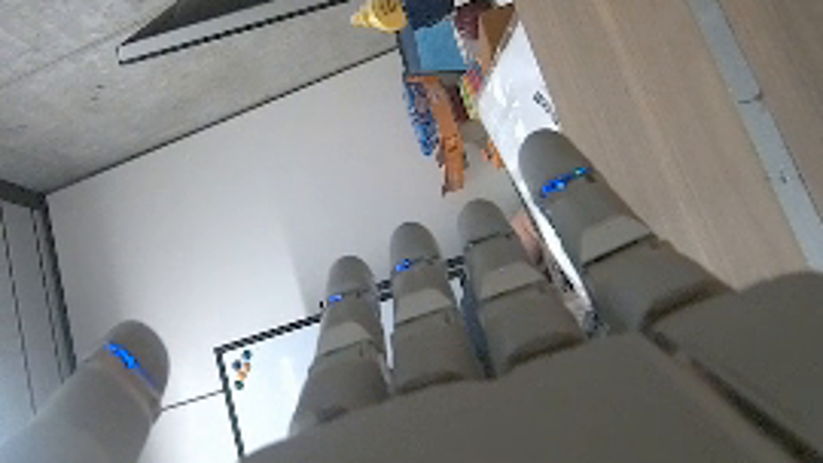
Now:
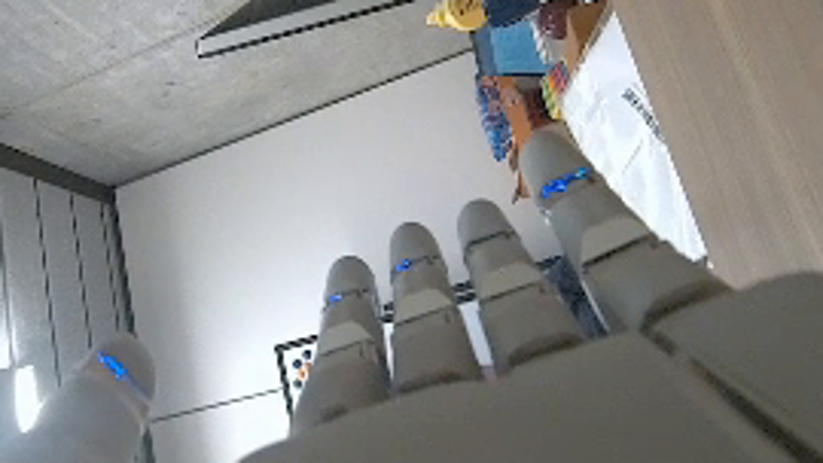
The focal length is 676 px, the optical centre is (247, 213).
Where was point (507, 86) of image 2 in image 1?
[433, 83]
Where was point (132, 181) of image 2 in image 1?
[64, 187]
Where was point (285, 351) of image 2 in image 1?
[223, 353]
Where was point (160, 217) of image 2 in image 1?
[94, 223]
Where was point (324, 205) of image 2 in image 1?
[262, 206]
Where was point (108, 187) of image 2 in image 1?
[39, 194]
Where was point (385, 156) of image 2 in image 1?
[318, 154]
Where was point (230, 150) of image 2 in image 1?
[163, 152]
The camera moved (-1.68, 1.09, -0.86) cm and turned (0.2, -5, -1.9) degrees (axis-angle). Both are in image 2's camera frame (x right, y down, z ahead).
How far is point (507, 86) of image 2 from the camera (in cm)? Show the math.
Same point in image 1: (433, 83)
Lens distortion: small, but non-square pixels can throw off triangulation
Depth ≈ 191.2 cm
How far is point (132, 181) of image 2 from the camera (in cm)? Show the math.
Same point in image 1: (64, 187)
Lens distortion: small
Without the rotation = (64, 187) rotated by (-0.2, 5, 1.9) degrees = (127, 185)
Parallax in x = 127 - 132 = -5 px, too small to triangulate
Depth ≈ 276.2 cm
